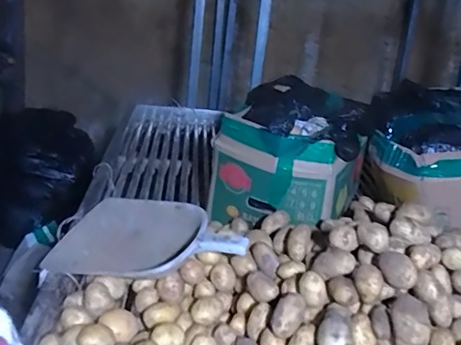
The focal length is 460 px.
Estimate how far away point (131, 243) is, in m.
0.742
